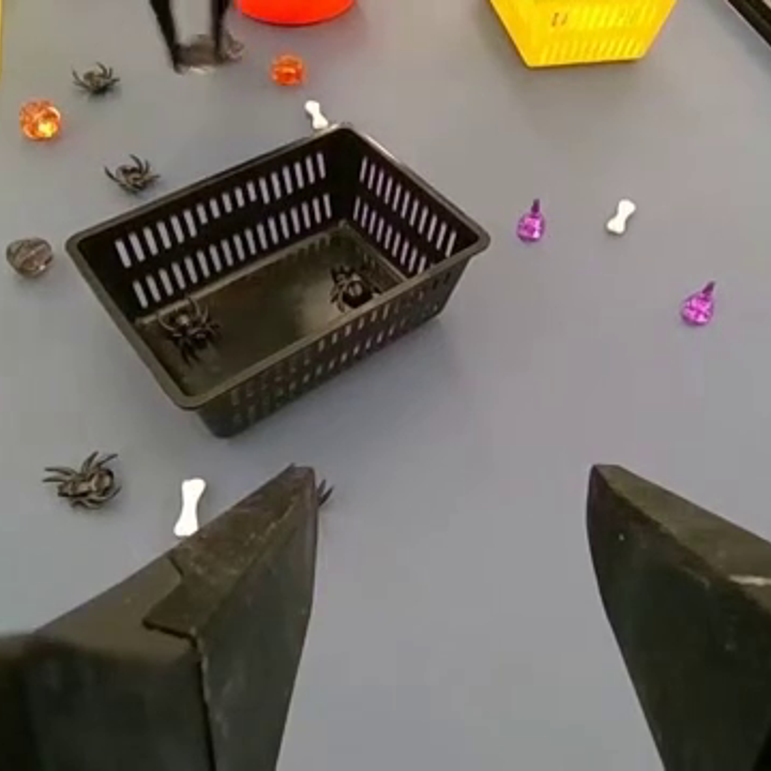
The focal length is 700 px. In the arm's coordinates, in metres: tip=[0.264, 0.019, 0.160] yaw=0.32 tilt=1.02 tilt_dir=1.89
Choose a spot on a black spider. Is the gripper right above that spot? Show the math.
Black spider: pixel (88, 489)
Spot straight below the gripper: (422, 734)
Gap right in the image ≈ -0.135 m
Gap up in the image ≈ 0.090 m
Image right, in the arm's axes = (cos(yaw), sin(yaw)) = (cos(0.32), sin(0.32)) = (0.949, 0.315)
Image up, in the arm's axes = (-sin(yaw), cos(yaw)) = (-0.315, 0.949)
Move = gap right × image right + gap up × image up = -0.135 × (0.949, 0.315) + 0.090 × (-0.315, 0.949) = (-0.156, 0.043) m
Goal = tip + move = (0.264, 0.019) + (-0.156, 0.043) = (0.108, 0.062) m
Distance to move = √((-0.156)² + 0.043²) = 0.162 m
Lined up (within 0.02 m)? 0.162 ≥ 0.02, so no
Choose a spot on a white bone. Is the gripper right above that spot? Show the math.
White bone: pixel (193, 489)
Spot straight below the gripper: (422, 734)
Gap right in the image ≈ -0.091 m
Gap up in the image ≈ 0.090 m
Image right, in the arm's axes = (cos(yaw), sin(yaw)) = (cos(0.32), sin(0.32)) = (0.949, 0.315)
Image up, in the arm's axes = (-sin(yaw), cos(yaw)) = (-0.315, 0.949)
Move = gap right × image right + gap up × image up = -0.091 × (0.949, 0.315) + 0.090 × (-0.315, 0.949) = (-0.115, 0.057) m
Goal = tip + move = (0.264, 0.019) + (-0.115, 0.057) = (0.149, 0.076) m
Distance to move = √((-0.115)² + 0.057²) = 0.128 m
Lined up (within 0.02 m)? 0.128 ≥ 0.02, so no
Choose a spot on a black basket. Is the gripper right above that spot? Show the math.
Black basket: pixel (236, 245)
Spot straight below the gripper: (422, 734)
Gap right in the image ≈ -0.087 m
Gap up in the image ≈ 0.217 m
Image right, in the arm's axes = (cos(yaw), sin(yaw)) = (cos(0.32), sin(0.32)) = (0.949, 0.315)
Image up, in the arm's axes = (-sin(yaw), cos(yaw)) = (-0.315, 0.949)
Move = gap right × image right + gap up × image up = -0.087 × (0.949, 0.315) + 0.217 × (-0.315, 0.949) = (-0.151, 0.179) m
Goal = tip + move = (0.264, 0.019) + (-0.151, 0.179) = (0.113, 0.198) m
Distance to move = √((-0.151)² + 0.179²) = 0.234 m
Lined up (within 0.02 m)? 0.234 ≥ 0.02, so no
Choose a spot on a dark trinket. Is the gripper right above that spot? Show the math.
Dark trinket: pixel (131, 174)
Spot straight below the gripper: (422, 734)
Gap right in the image ≈ -0.161 m
Gap up in the image ≈ 0.293 m
Image right, in the arm's axes = (cos(yaw), sin(yaw)) = (cos(0.32), sin(0.32)) = (0.949, 0.315)
Image up, in the arm's axes = (-sin(yaw), cos(yaw)) = (-0.315, 0.949)
Move = gap right × image right + gap up × image up = -0.161 × (0.949, 0.315) + 0.293 × (-0.315, 0.949) = (-0.245, 0.227) m
Goal = tip + move = (0.264, 0.019) + (-0.245, 0.227) = (0.019, 0.246) m
Distance to move = √((-0.245)² + 0.227²) = 0.334 m
Lined up (within 0.02 m)? 0.334 ≥ 0.02, so no
